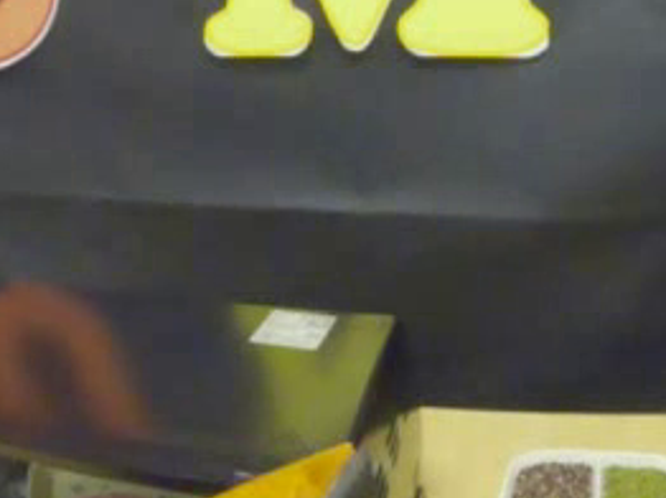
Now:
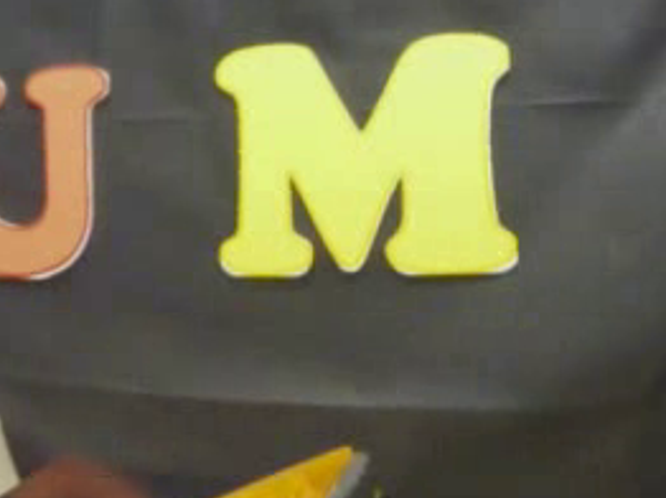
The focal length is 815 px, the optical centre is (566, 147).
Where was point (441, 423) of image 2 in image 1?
[451, 232]
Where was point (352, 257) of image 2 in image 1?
[357, 35]
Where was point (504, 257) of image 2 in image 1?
[533, 40]
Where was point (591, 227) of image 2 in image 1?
[634, 11]
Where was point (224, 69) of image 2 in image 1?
out of view
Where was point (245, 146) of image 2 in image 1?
out of view
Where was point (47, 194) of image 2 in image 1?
out of view
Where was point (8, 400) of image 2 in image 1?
out of view
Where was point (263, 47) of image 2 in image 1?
out of view
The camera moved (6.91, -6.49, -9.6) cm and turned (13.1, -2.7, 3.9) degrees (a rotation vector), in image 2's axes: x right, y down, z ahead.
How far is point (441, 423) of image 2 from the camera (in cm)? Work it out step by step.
Match in image 1: (451, 232)
Lens distortion: too large to triangulate
Estimated depth: about 82.3 cm
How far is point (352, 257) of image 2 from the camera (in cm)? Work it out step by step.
Match in image 1: (357, 35)
Lens distortion: too large to triangulate
Estimated depth: about 84.1 cm
